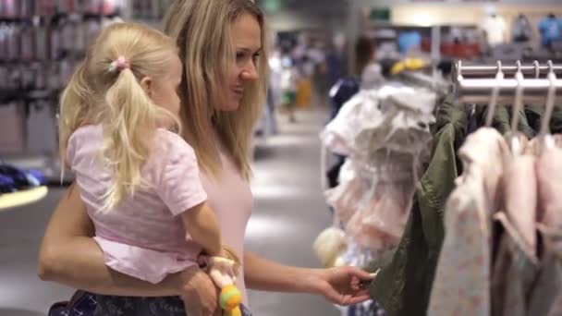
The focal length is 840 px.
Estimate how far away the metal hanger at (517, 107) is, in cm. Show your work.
Edge pixels: (520, 61), (513, 155)
Actual size ≈ 13.7 cm
Size in pixels = √((520 − 513)² + (155 − 61)²) = 94 px
Depth = focal length × actual size ÷ size in pixels = 840 × 13.7 ÷ 94 = 122.4 cm
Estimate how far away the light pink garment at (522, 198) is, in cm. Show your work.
Edge pixels: (531, 155), (531, 254)
Actual size ≈ 13.4 cm
Size in pixels = 254 − 155 = 99 px
Depth = focal length × actual size ÷ size in pixels = 840 × 13.4 ÷ 99 = 113.7 cm
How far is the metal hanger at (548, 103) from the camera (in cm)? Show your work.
Edge pixels: (552, 61), (541, 145)
Actual size ≈ 12.1 cm
Size in pixels = √((552 − 541)² + (145 − 61)²) = 85 px
Depth = focal length × actual size ÷ size in pixels = 840 × 12.1 ÷ 85 = 119.6 cm
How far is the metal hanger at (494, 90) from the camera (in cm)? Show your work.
Edge pixels: (501, 62), (488, 126)
Actual size ≈ 9.6 cm
Size in pixels = √((501 − 488)² + (126 − 62)²) = 65 px
Depth = focal length × actual size ÷ size in pixels = 840 × 9.6 ÷ 65 = 124.1 cm
